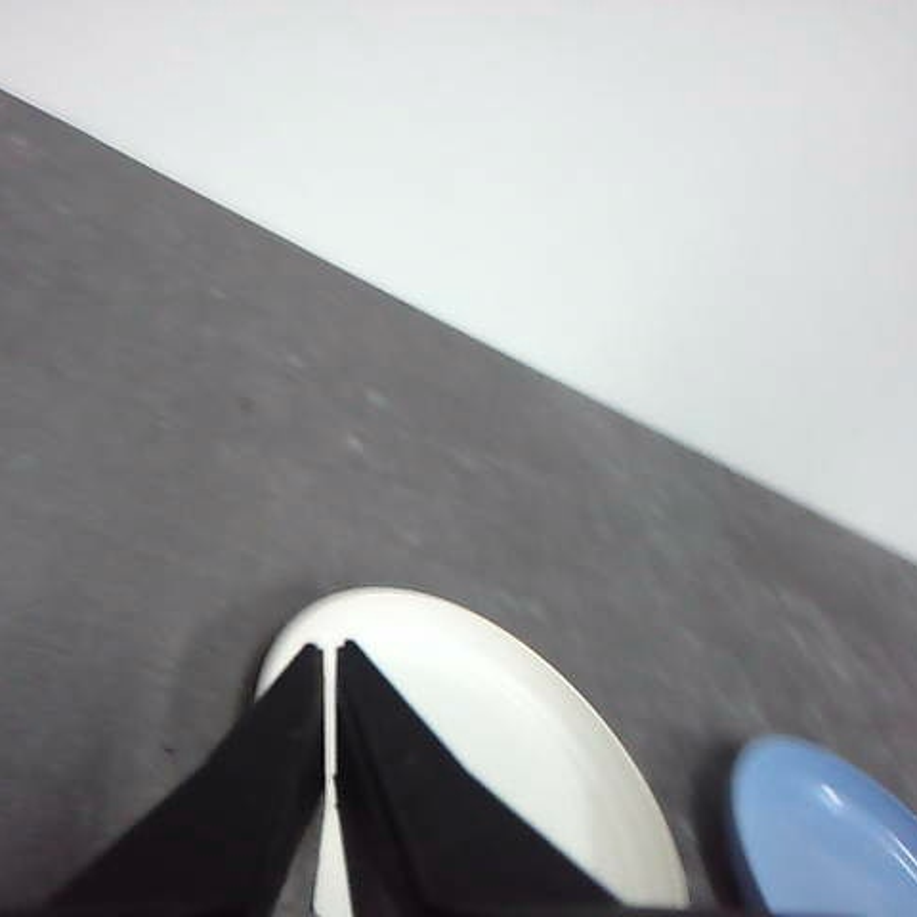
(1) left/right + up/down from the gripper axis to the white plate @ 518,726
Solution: 3.5in right, then 7.8in down.
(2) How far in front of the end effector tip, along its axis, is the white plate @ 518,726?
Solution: 9.6in.
